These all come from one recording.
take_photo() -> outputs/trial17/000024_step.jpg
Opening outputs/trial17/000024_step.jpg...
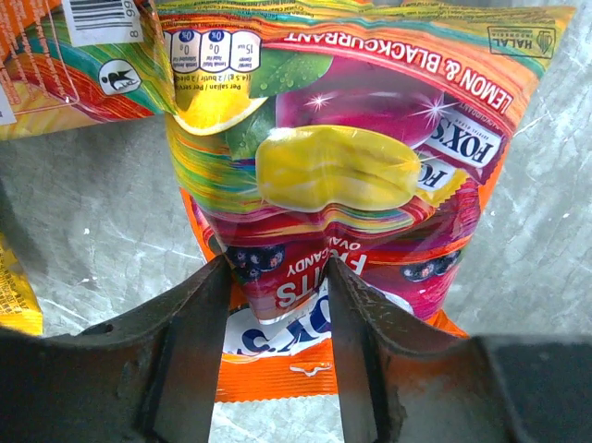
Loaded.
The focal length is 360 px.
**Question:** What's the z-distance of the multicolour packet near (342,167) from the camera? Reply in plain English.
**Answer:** The range from the camera to the multicolour packet near (342,167) is 4.4 inches.

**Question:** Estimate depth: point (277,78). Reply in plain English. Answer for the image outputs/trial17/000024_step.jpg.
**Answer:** Looking through the camera, point (277,78) is about 4.0 inches away.

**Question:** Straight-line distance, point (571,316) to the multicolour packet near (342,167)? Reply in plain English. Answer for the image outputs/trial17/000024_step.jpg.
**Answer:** The Euclidean distance from point (571,316) to the multicolour packet near (342,167) measures 6.8 inches.

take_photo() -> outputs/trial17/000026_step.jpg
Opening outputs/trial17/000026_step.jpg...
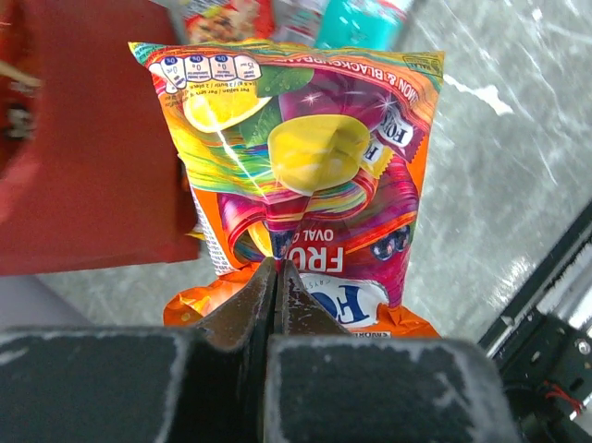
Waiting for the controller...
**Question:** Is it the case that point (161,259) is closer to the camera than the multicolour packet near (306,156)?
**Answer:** no

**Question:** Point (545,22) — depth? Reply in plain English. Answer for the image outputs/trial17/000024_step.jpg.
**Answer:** Measured from the camera, point (545,22) is 4.1 inches away.

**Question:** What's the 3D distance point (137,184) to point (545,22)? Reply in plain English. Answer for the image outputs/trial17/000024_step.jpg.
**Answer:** The segment joining point (137,184) and point (545,22) has a length of 6.0 inches.

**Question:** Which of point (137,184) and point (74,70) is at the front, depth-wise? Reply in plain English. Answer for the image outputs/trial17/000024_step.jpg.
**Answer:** Comparing point (137,184) with point (74,70), the nearer to the camera is point (74,70).

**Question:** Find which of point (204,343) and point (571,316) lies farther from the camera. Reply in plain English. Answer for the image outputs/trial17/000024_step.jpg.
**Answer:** Between point (571,316) and point (204,343), the one that lies farther from the camera is point (571,316).

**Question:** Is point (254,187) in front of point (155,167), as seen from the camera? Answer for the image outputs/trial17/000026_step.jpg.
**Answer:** yes

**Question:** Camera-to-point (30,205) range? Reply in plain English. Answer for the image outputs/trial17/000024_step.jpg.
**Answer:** The range from the camera to point (30,205) is 6.0 inches.

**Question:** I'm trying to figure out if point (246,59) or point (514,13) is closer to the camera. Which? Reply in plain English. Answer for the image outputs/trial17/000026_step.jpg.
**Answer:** Measured from the camera, the closer of point (246,59) and point (514,13) is point (246,59).

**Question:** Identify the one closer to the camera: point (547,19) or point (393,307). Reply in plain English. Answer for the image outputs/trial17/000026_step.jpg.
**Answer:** The nearer to the camera, of point (547,19) and point (393,307), is point (393,307).

